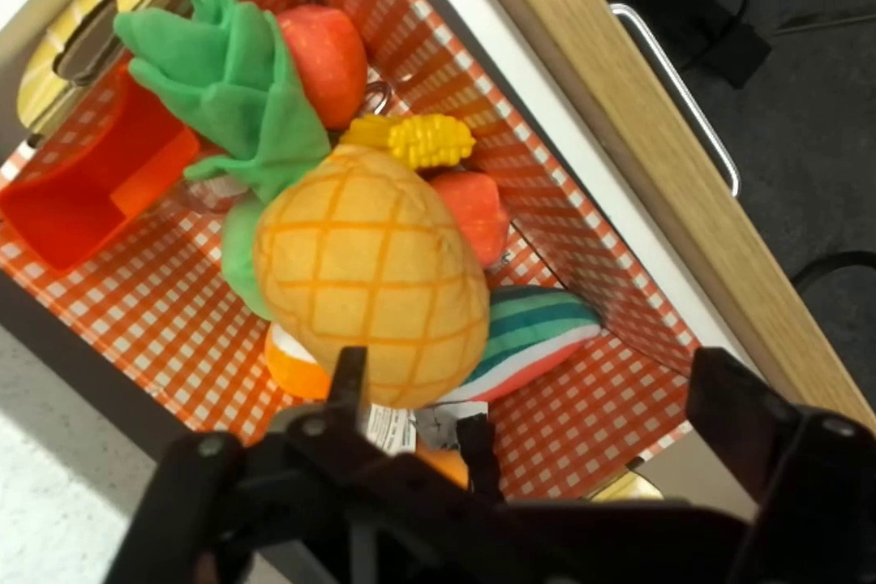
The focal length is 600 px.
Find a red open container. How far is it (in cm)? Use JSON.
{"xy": [103, 195], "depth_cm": 24.7}
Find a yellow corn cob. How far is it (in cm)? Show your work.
Location: (426, 143)
Opposite edges: (339, 143), (475, 142)
Apparent size = sqrt((475 - 339)**2 + (143 - 142)**2) = 136 px
Physical size ~ 5.5 cm
Depth = focal length * physical size / apparent size = 600 * 5.5 / 136 = 24.3 cm
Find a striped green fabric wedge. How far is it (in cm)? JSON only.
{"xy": [535, 333], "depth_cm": 28.3}
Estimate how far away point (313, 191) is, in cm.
19.9
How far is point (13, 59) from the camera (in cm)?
21.1
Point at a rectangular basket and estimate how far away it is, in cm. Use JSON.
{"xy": [156, 309], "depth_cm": 26.2}
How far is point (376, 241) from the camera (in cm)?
19.0
